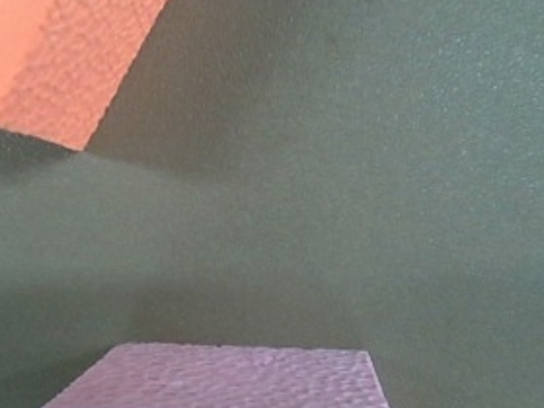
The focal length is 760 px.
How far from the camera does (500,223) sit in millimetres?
178

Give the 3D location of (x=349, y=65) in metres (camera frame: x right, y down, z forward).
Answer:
(0.018, -0.032, 0.179)

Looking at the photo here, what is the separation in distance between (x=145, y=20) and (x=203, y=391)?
0.274 ft

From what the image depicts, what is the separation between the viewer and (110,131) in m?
0.180

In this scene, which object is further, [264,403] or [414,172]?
[414,172]

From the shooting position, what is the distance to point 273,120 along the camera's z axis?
0.589ft

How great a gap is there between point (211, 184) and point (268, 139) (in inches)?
0.66

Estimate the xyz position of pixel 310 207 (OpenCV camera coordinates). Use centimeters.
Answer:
(0.9, 0.1, 17.9)

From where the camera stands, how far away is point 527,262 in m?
0.178

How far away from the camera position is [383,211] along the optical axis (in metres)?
0.179

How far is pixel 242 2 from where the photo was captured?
0.179 metres

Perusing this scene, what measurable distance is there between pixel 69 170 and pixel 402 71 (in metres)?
0.081

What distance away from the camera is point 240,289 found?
0.589 ft

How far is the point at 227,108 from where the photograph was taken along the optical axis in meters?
0.180

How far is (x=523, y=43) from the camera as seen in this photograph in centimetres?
17.8

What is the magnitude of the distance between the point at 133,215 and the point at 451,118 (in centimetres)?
7.8

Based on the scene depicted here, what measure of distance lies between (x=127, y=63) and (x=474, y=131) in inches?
3.21

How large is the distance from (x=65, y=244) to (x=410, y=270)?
8.2 centimetres

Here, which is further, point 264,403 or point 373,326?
point 373,326

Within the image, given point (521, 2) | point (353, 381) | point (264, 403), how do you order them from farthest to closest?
1. point (521, 2)
2. point (353, 381)
3. point (264, 403)

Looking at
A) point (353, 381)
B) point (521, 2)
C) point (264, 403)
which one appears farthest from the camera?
point (521, 2)

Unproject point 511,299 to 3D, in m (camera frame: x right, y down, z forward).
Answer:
(0.057, 0.023, 0.178)

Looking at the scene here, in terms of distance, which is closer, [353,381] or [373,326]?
[353,381]
